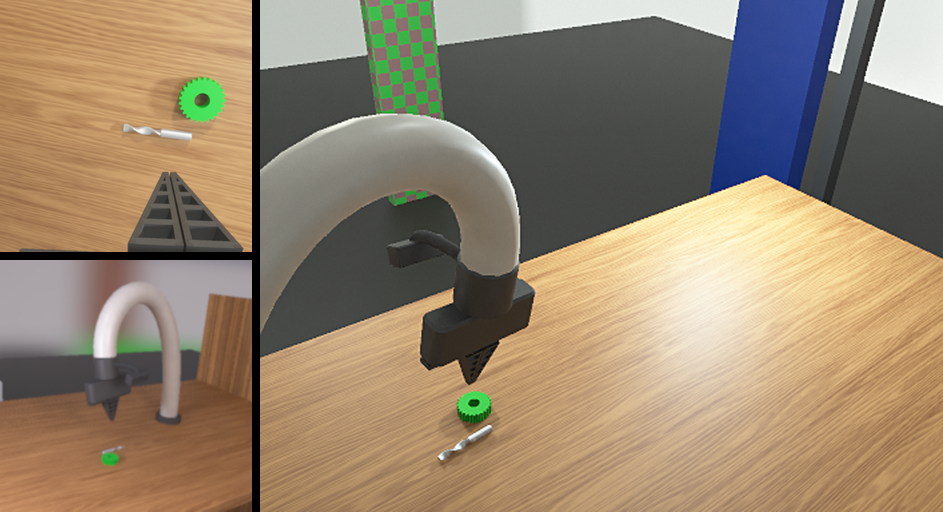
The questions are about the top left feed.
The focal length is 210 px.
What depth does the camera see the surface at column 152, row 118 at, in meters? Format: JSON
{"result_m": 0.232}

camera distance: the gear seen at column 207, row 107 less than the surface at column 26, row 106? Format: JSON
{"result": true}

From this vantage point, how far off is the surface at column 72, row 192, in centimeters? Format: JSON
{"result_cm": 28.3}

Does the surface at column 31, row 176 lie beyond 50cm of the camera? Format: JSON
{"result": false}

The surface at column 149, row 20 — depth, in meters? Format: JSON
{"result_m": 0.205}

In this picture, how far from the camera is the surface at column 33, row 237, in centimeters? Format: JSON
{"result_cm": 32.1}

